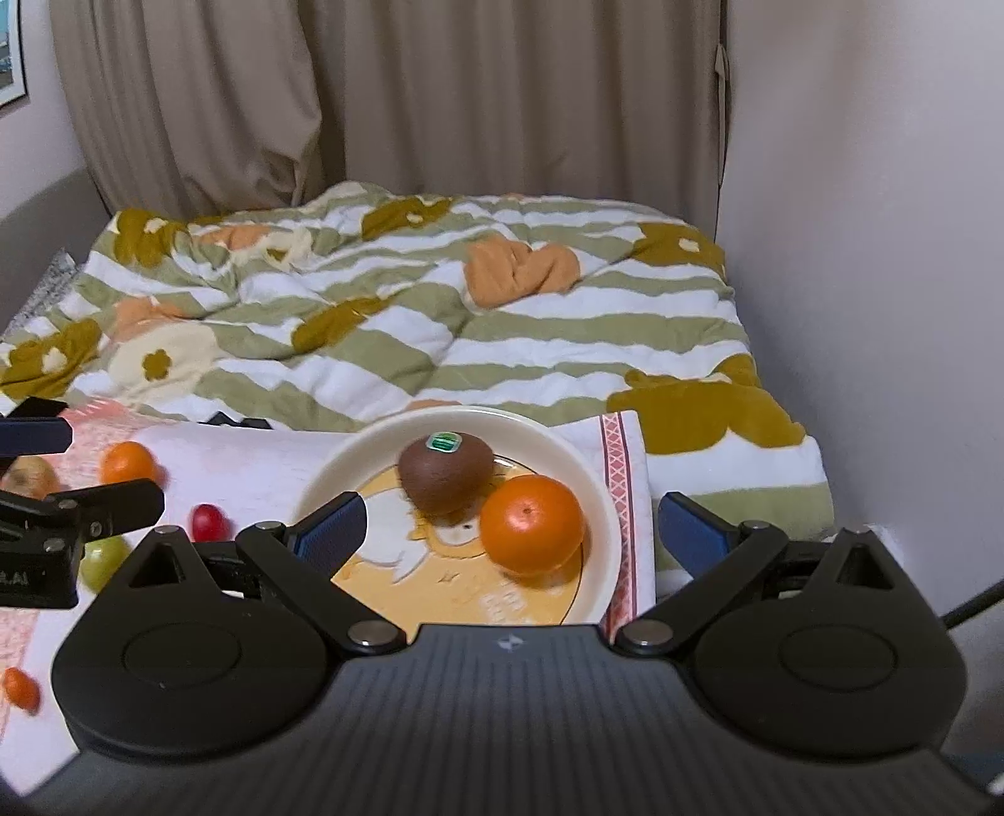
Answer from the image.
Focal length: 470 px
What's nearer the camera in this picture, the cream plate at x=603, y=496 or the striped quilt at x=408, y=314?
The cream plate.
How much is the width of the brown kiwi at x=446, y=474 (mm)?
61 millimeters.
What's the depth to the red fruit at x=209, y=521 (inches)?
10.6 inches.
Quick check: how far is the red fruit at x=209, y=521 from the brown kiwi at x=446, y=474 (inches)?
7.0 inches.
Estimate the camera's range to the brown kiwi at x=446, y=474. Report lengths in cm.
27.6 centimeters.
